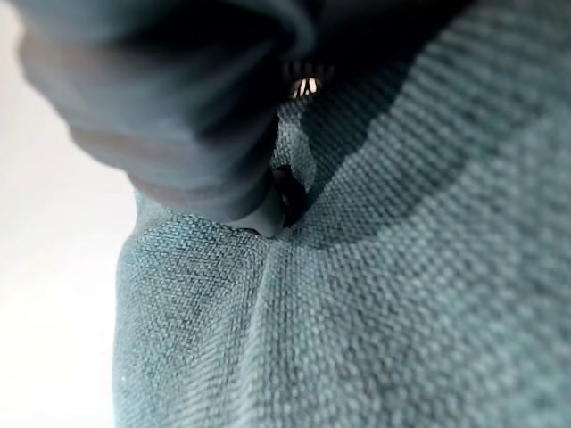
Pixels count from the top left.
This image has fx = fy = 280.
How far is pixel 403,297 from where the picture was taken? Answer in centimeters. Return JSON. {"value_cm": 6}
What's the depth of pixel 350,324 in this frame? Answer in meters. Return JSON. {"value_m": 0.07}
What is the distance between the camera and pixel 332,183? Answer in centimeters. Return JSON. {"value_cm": 9}
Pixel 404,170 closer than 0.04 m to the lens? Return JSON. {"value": false}
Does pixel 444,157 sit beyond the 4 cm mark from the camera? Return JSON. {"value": true}
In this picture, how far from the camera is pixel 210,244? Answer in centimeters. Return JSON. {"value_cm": 11}
